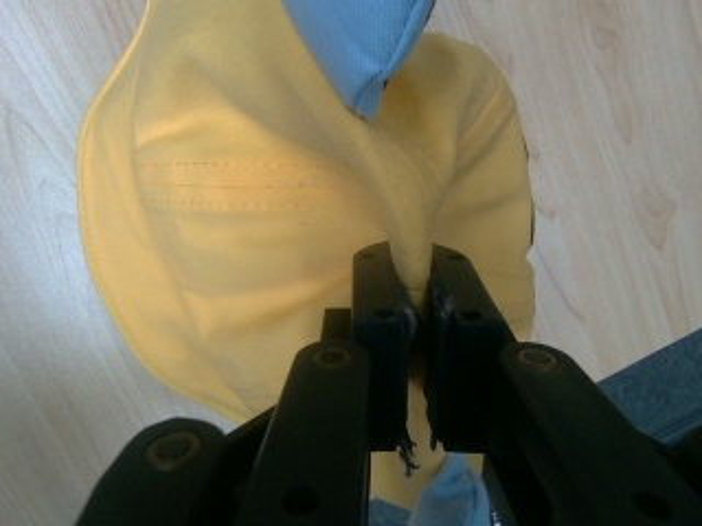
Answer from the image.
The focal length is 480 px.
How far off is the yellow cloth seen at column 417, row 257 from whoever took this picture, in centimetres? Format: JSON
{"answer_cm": 9.9}
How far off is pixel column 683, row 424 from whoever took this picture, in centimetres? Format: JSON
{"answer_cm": 112.3}
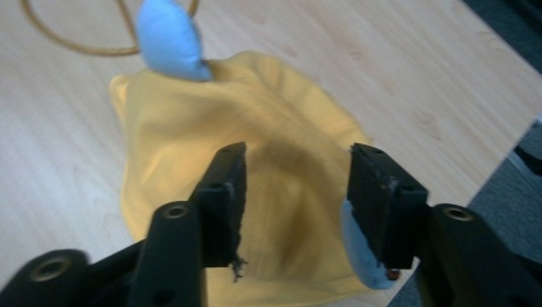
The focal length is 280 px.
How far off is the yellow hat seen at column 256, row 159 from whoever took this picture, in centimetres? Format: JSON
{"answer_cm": 12.8}
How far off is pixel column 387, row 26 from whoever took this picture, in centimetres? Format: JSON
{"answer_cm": 32.7}
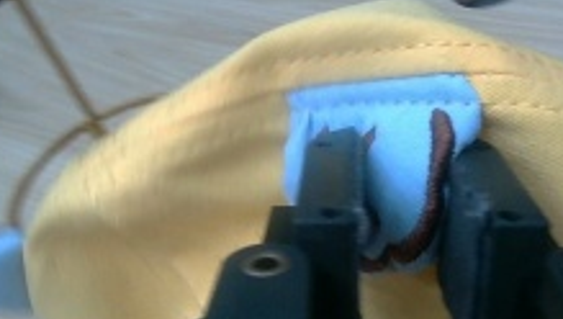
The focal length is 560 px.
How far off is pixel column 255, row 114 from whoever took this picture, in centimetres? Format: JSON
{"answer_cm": 12.6}
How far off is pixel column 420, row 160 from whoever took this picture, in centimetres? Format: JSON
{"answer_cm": 9.9}
